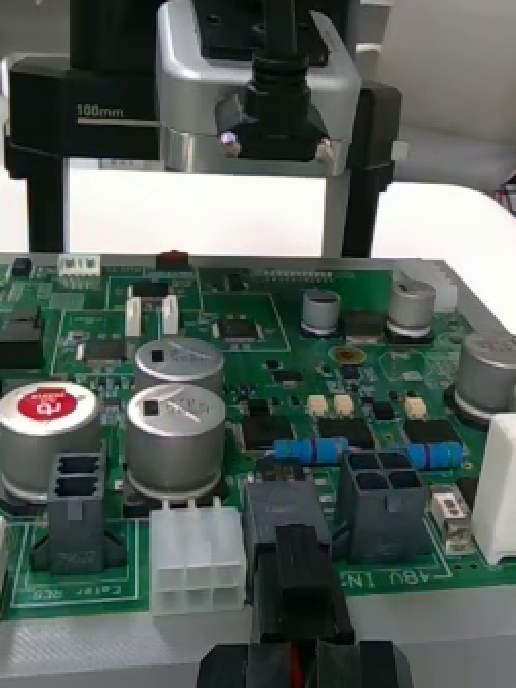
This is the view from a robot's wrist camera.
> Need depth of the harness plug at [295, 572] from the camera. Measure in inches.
approx. 4.6in
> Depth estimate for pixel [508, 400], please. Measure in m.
approx. 0.174m
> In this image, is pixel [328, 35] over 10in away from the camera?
nope
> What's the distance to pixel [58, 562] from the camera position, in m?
approx. 0.132m
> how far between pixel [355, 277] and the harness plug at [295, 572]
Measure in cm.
approx. 14.5cm
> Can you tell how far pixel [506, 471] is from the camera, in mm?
approx. 131mm
